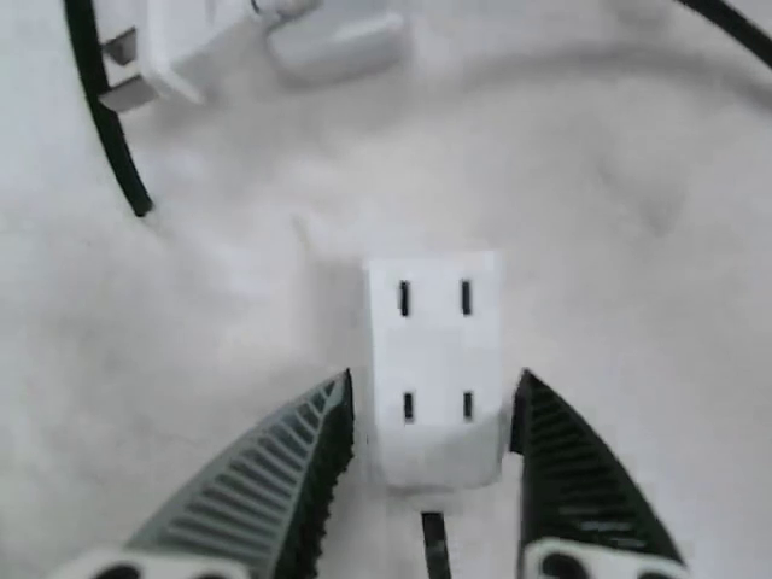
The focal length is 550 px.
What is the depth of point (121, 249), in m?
0.14
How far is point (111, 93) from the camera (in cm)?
12.1
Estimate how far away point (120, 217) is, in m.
0.13
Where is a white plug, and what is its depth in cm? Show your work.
Location: (438, 415)
Edge pixels: (369, 377), (501, 370)
Span in the image = √((501 - 369)² + (377 - 370)²) = 132 px
Actual span ≈ 2.8 cm
Distance from the camera = focal length × actual span / span in the image = 550 × 2.8 / 132 = 11.7 cm
